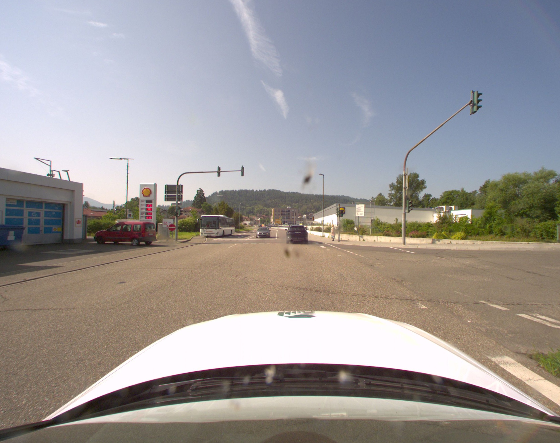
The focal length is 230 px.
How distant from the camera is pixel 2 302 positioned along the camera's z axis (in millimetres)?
5105

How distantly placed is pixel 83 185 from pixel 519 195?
8034cm

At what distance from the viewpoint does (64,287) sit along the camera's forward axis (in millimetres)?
6240

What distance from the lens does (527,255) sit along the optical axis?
9075 millimetres

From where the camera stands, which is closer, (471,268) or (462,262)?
(471,268)

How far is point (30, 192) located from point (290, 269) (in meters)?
17.2

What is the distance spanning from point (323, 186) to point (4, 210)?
26400mm

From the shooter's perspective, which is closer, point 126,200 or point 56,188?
point 56,188

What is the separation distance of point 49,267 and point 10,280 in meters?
2.33

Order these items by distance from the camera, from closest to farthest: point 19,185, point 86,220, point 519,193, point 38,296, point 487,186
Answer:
1. point 38,296
2. point 19,185
3. point 86,220
4. point 519,193
5. point 487,186

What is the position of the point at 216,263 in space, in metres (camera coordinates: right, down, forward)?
(-2.55, 1.72, 9.51)

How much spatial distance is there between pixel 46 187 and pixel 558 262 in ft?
86.4

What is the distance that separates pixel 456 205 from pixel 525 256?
7049 cm

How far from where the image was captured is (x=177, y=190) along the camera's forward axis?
71.4 feet

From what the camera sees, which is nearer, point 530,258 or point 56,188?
point 530,258

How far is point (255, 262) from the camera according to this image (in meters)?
9.86

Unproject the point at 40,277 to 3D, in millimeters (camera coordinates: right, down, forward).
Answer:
(-7452, 1743, 7611)

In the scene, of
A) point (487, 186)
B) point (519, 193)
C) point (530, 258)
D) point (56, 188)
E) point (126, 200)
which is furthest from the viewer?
point (487, 186)

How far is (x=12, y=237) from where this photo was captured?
13069mm

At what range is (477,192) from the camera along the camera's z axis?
73071mm

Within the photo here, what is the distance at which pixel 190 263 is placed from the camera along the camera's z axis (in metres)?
9.68

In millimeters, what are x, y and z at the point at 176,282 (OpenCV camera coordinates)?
(-2832, 1662, 6515)

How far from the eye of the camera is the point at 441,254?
418 inches
